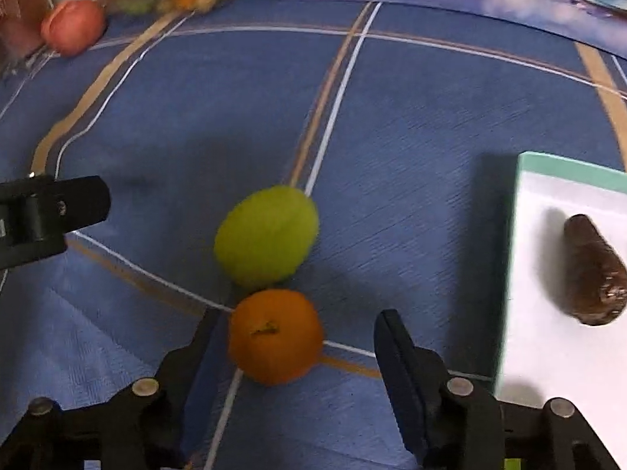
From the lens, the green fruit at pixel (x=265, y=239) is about 14.5 cm away.
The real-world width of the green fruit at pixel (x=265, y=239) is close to 4.7 cm.
